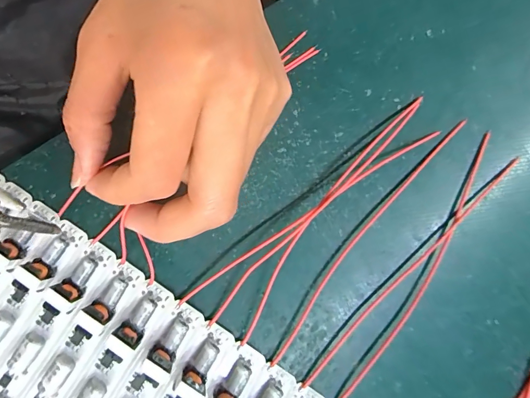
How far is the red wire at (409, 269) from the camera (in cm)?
15.5
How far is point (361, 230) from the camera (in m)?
0.15
